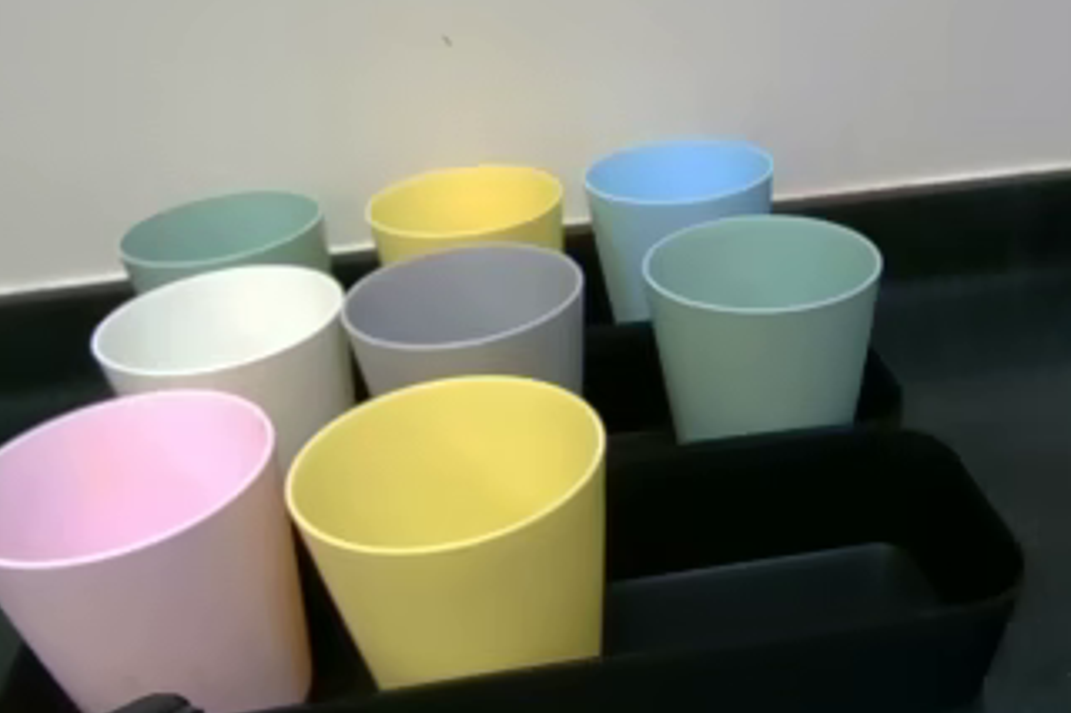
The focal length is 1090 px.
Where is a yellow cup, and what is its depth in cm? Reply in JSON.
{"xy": [443, 493], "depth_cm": 29.1}
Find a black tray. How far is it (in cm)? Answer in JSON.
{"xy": [808, 550], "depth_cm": 35.2}
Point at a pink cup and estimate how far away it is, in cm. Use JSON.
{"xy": [115, 517], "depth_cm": 28.4}
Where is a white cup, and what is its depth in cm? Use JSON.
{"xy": [235, 333], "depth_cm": 35.6}
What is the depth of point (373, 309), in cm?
34.3
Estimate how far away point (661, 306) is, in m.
0.332
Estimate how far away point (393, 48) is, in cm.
44.4
